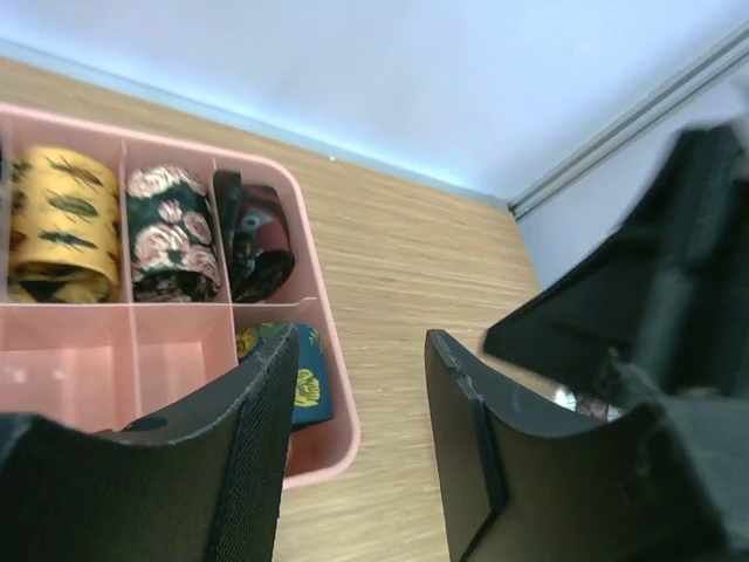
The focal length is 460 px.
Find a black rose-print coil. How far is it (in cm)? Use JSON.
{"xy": [173, 232], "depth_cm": 27.7}
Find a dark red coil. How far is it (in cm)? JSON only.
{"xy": [255, 234], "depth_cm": 31.4}
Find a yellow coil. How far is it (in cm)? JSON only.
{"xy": [64, 223], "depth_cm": 25.5}
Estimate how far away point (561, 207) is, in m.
0.716
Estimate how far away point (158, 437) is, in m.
0.068
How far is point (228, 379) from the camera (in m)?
0.101
